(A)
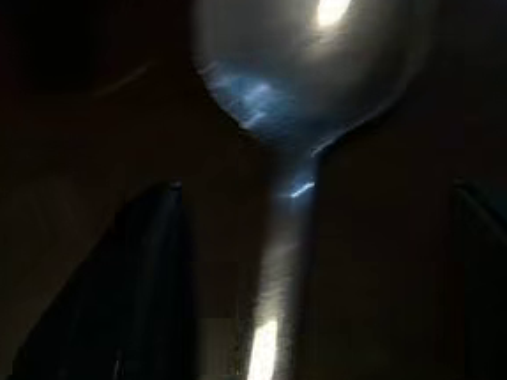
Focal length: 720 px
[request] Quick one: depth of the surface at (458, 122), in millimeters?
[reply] Around 116 mm
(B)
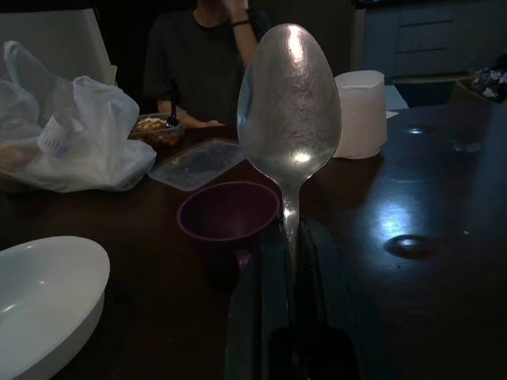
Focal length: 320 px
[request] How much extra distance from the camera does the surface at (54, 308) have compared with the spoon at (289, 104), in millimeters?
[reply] Around 162 mm
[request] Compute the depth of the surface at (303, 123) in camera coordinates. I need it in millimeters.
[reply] Around 120 mm
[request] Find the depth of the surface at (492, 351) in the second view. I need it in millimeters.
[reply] Around 211 mm
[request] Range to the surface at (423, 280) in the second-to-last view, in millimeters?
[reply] Around 106 mm
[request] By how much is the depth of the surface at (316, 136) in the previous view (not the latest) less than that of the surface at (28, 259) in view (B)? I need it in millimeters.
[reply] 189 mm
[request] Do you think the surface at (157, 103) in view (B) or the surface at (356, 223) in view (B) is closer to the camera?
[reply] The surface at (356, 223) in view (B)
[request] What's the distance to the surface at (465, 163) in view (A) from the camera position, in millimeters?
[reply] Around 113 mm
